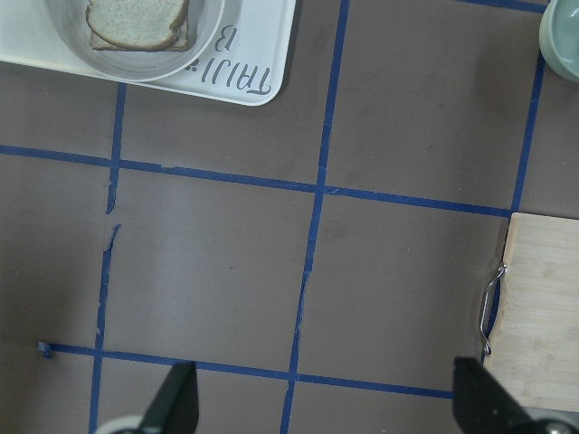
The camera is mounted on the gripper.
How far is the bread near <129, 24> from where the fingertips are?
The fingertips are 42.4 cm from the bread near <129, 24>.
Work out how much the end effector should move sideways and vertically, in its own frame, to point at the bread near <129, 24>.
To line the gripper up with the bread near <129, 24> in its own frame, it should move 18.3 cm to the left and 22.7 cm up.
